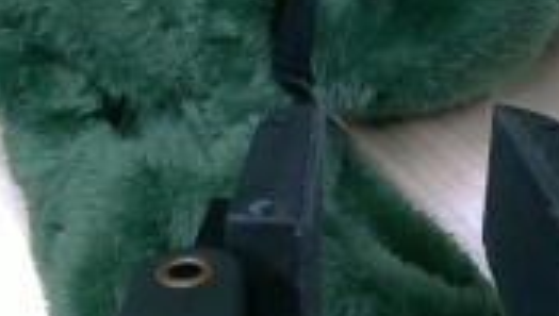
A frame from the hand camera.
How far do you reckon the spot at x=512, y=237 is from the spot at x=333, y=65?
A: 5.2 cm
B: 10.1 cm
A
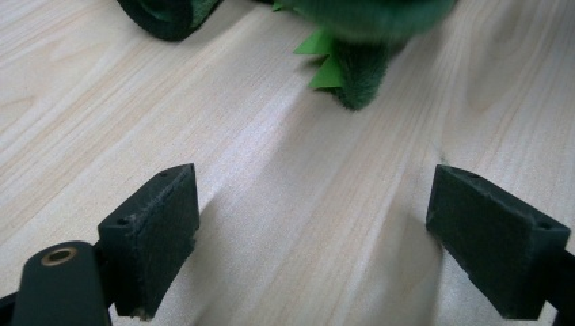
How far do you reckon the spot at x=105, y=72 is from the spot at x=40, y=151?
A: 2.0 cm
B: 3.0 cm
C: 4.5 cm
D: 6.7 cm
C
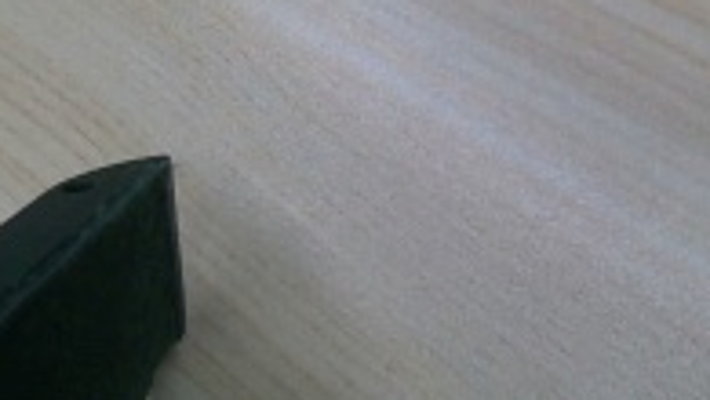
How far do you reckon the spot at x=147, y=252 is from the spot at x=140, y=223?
0.3 cm
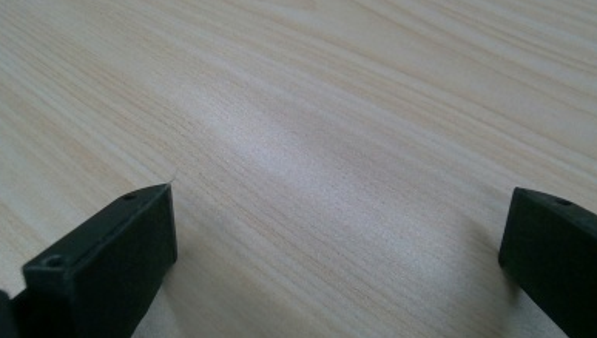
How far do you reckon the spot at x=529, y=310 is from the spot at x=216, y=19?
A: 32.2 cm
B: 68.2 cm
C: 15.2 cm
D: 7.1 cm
C
